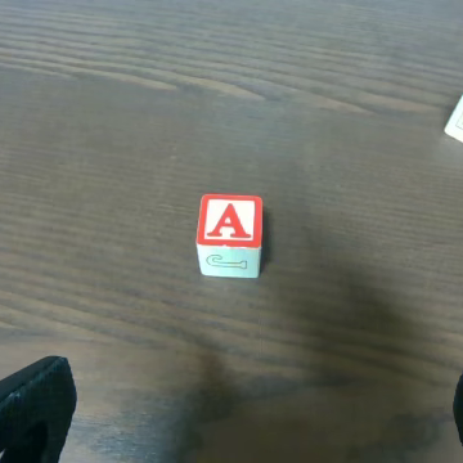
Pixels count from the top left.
(1) How long is the block located at (228,237), as best you can tell? Report lengths in m. Roughly is fine.
Solution: 0.04 m
(2) Width of the block located at (228,237) greater than 0.014 m? Write 1 for yes and 0 for no.
Solution: 1
(3) What's the distance from my viewpoint to the block located at (228,237)? Report lengths in m. Roughly is fine.
Solution: 0.19 m
